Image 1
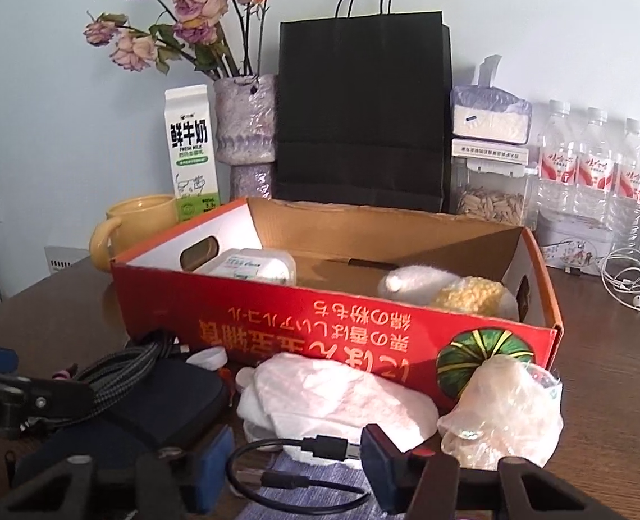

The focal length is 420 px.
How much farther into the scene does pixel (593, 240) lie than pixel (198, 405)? 248 mm.
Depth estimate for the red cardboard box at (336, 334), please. 253 mm.
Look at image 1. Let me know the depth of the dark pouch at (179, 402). 214 mm.
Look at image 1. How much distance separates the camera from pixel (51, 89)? 950 mm.
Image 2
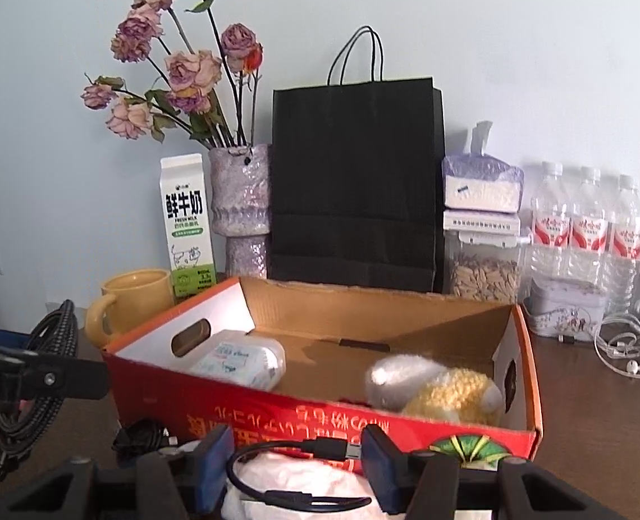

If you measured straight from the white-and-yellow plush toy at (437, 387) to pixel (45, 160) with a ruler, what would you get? 1246 mm.
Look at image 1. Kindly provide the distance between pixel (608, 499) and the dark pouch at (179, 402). 255 mm.
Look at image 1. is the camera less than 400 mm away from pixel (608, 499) Yes.
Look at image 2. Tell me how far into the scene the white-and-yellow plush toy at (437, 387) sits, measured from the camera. 274 mm.
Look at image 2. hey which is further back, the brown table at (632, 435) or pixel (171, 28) Pixel (171, 28).
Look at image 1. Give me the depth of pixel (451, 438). 193 mm.
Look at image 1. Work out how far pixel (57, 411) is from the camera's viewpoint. 154 mm.
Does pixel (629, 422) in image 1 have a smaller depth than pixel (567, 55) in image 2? Yes.
